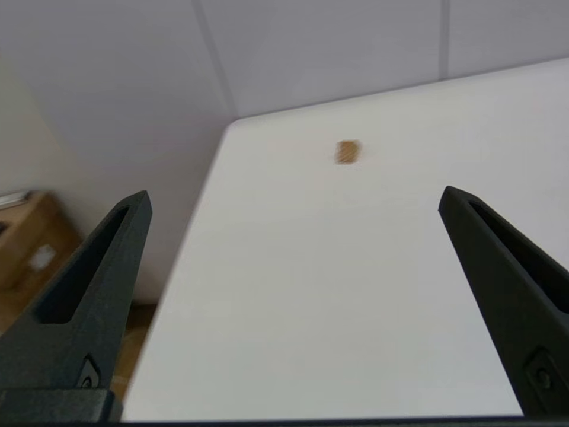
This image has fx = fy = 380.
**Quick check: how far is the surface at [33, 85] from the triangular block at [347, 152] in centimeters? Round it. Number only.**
65

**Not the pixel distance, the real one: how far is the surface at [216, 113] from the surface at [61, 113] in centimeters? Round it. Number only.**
34

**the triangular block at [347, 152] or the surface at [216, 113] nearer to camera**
triangular block at [347, 152]

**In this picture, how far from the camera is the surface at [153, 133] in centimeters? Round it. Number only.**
82

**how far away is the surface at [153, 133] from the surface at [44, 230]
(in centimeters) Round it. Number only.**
47

